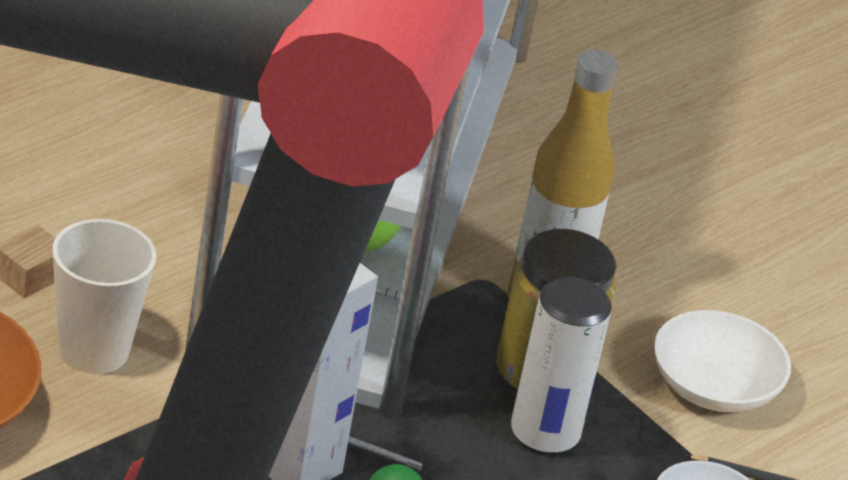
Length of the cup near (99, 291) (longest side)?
0.4 feet
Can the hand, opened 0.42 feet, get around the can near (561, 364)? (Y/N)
Y
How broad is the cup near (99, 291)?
0.2 feet
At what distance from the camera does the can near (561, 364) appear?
7.7 feet
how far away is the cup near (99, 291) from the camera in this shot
7.7 feet
